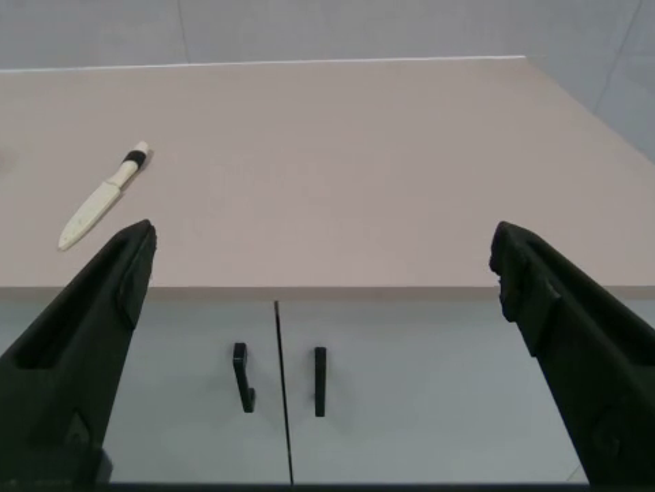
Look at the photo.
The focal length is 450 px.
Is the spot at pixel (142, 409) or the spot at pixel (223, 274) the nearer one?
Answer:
the spot at pixel (223, 274)
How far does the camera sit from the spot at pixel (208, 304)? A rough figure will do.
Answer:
That's 38 centimetres.
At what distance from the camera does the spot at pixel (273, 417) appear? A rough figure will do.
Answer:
The spot at pixel (273, 417) sits about 51 centimetres away.
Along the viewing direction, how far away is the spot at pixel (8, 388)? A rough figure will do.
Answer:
Close to 7 centimetres.
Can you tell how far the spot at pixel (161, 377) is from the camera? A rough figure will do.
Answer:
The spot at pixel (161, 377) sits about 45 centimetres away.
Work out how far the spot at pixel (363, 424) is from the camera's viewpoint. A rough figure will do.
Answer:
53 centimetres, roughly.
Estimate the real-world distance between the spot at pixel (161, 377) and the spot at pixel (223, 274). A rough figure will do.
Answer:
The distance is about 15 centimetres.
